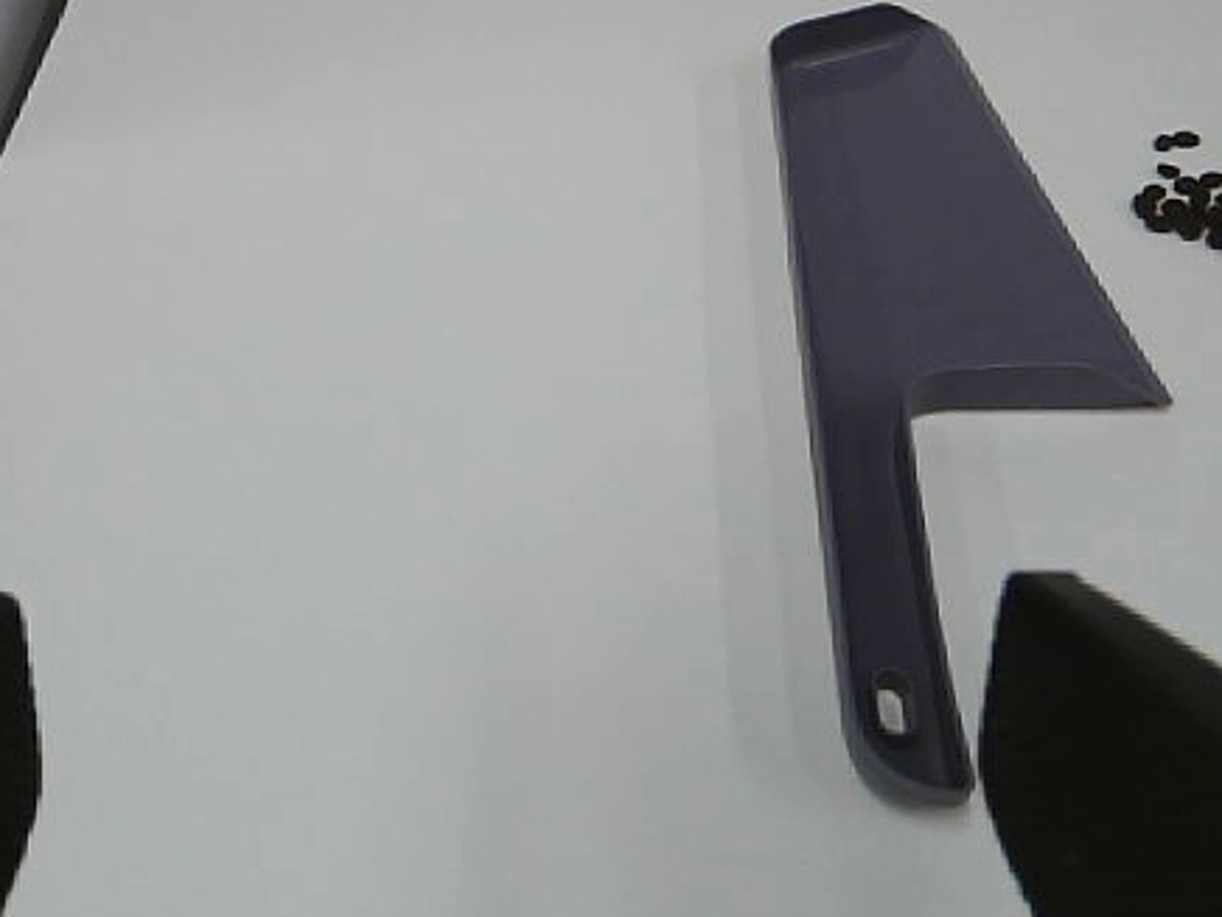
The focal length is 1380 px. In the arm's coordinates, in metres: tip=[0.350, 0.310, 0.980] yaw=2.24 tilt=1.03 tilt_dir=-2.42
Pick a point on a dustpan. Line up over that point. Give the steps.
Dustpan: pixel (929, 239)
Spot straight below the gripper: below the picture
Error right in the picture ~ 0.136 m
Error up in the picture ~ 0.279 m
Picture right, in the arm's axes = (cos(yaw), sin(yaw)) = (cos(2.24), sin(2.24)) = (-0.620, 0.784)
Picture up, in the arm's axes = (-sin(yaw), cos(yaw)) = (-0.784, -0.620)
Move = error right * picture right + error up * picture up = 0.136 * (-0.620, 0.784) + 0.279 * (-0.784, -0.620) = (-0.303, -0.066) m
Goal = tip + move = (0.350, 0.310) + (-0.303, -0.066) = (0.047, 0.244) m
Distance to move = sqrt((-0.303)**2 + (-0.066)**2) = 0.310 m
Lined up to begin with (within 0.02 m)? 0.310 >= 0.02, so no
